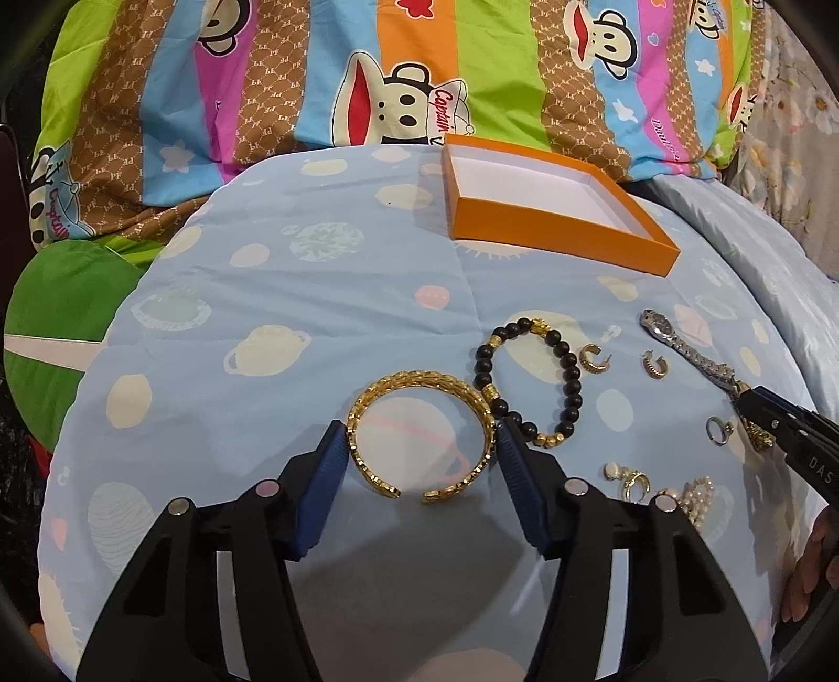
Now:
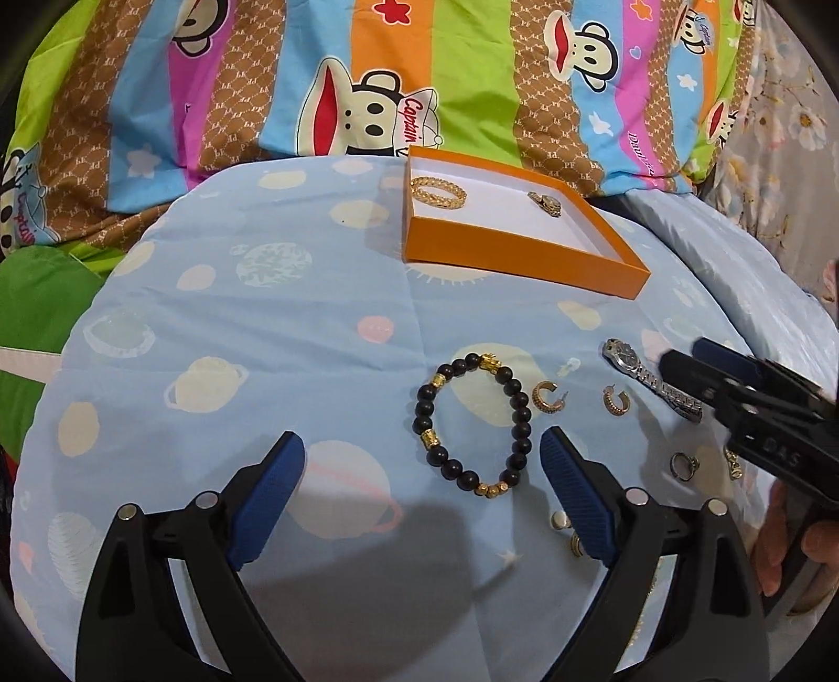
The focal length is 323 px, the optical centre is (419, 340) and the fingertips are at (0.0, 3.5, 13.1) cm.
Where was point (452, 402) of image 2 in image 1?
[508, 361]
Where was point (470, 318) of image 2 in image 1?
[519, 287]
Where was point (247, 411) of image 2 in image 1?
[311, 372]
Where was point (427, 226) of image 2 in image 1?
[473, 206]
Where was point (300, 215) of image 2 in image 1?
[347, 198]
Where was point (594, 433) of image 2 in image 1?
[636, 392]
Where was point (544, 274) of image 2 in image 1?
[582, 251]
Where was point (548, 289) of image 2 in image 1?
[586, 265]
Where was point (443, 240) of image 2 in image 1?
[489, 218]
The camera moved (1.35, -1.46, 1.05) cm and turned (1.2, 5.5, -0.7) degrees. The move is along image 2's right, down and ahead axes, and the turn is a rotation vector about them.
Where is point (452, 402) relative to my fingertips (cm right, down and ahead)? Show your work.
In image 1: (508, 361)
Lens distortion: small
Without the rotation = (508, 361) rotated by (-1.2, -5.5, 0.7) degrees = (475, 368)
Shift in y = 368 - 402 = -34 px
Pixels from centre = 368 - 340 = 28 px
Depth = (focal length · move down - pixels from centre · move ahead) / shift = (323 · (-1.46) - 28 · 1.05) / (-34) = (-471.58 - 29.4) / (-34) = -500.98 / (-34) = 14.7 cm
Right of the camera = (x - centre x) · depth / focal length = (452 - 419) · 14.7 / 323 = 1.5 cm
Down from the camera = (y - centre y) · depth / focal length = (402 - 340) · 14.7 / 323 = 2.8 cm
From the fingertips = (right, down, depth) - fingertips = (1.5, 2.8, 14.7) - (0.0, 3.5, 13.1) = (1.5, -0.7, 1.6) cm
Would closing now pinch that exact spot? no
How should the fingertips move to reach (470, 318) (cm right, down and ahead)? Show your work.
In image 1: (519, 287)
Lens distortion: too large to triangulate
Depth by eye ≈ 18.7 cm
Right of the camera = (x - centre x) · depth / focal length = (470 - 419) · 18.7 / 323 = 3.0 cm
Down from the camera = (y - centre y) · depth / focal length = (318 - 340) · 18.7 / 323 = -1.3 cm
From the fingertips = (right, down, depth) - fingertips = (3.0, -1.3, 18.7) - (0.0, 3.5, 13.1) = (3.0, -4.8, 5.6) cm
Would closing now pinch that exact spot? no
